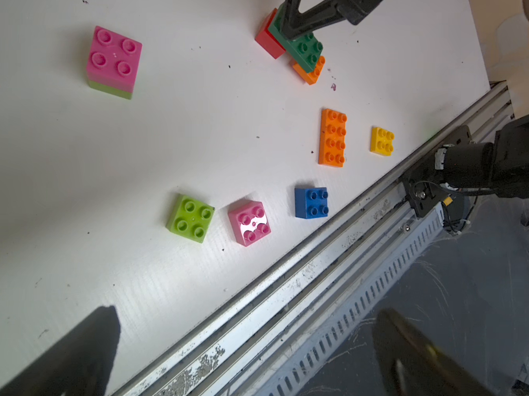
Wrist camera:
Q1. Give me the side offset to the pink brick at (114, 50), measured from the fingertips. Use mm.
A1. left: 93

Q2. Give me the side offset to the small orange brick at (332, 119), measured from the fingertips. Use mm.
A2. right: 106

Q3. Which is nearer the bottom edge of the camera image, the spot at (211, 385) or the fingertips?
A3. the spot at (211, 385)

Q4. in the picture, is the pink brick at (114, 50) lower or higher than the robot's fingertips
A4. higher

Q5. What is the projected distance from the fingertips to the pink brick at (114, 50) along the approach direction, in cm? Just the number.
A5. 14.2

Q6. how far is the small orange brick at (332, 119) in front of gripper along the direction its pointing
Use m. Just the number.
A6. 0.245

